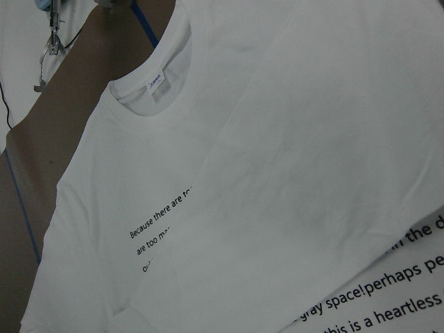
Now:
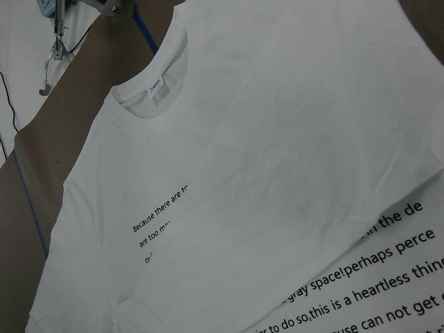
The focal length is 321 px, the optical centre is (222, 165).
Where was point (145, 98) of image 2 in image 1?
[144, 94]
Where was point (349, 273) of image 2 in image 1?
[370, 292]
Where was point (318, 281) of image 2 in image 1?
[334, 299]
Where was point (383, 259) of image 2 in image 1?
[410, 277]
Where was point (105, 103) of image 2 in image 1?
[101, 100]
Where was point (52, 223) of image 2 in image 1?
[45, 226]
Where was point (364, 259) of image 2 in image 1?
[388, 277]
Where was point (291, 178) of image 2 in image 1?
[304, 184]
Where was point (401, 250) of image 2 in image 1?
[431, 268]
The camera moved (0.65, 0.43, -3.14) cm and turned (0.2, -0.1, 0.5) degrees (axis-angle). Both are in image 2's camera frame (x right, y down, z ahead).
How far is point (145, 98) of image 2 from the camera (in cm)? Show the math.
In image 1: (144, 94)
Lens distortion: small
With the camera's turn undone = (144, 94) rotated by (-0.2, 0.1, -0.5) degrees = (144, 96)
Parallax in y = 96 − 98 = -2 px, too small to triangulate
Estimated depth ≈ 44.1 cm
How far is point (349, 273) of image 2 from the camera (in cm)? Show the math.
In image 1: (370, 292)
Lens distortion: small
With the camera's turn undone = (370, 292) rotated by (-0.2, 0.1, -0.5) degrees = (372, 292)
Parallax in x = 372 − 349 = 23 px
Pixels from centre = 372 − 222 = 150 px
Depth = (focal length × move right − pixels from centre × move ahead) ÷ parallax = (321 × 0.65 − 150 × (-3.14)) ÷ 23 = (208.65 − (-471)) ÷ 23 = 679.65 ÷ 23 = 29.6 cm
